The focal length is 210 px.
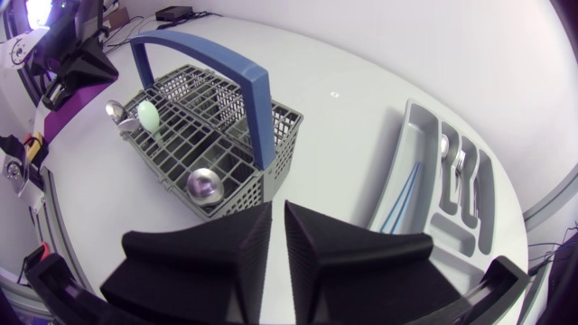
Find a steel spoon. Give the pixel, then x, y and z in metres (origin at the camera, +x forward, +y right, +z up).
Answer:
(203, 184), at (0.143, -0.057, -0.024)

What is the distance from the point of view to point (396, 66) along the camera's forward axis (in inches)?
21.24

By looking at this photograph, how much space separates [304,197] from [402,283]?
0.265m

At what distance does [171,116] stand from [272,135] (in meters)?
0.142

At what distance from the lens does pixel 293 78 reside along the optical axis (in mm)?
472

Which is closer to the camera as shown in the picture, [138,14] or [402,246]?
[402,246]

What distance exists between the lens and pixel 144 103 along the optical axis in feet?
0.609

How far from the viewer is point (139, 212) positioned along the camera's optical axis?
256 mm

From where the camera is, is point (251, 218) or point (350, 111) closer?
point (251, 218)

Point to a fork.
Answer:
(458, 169)

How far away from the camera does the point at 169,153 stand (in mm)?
184

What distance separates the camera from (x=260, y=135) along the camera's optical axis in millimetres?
147

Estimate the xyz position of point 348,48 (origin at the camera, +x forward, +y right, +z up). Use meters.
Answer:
(0.603, 0.227, 0.351)

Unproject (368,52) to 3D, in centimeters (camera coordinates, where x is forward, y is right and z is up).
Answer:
(57.1, 28.5, 32.5)

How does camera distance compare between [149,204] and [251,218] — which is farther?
[149,204]

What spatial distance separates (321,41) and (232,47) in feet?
1.014

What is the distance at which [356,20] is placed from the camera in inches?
20.29

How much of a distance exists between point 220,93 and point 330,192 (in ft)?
0.689

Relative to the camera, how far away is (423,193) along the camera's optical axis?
0.928ft

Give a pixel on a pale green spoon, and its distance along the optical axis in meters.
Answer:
(147, 115), 0.190 meters
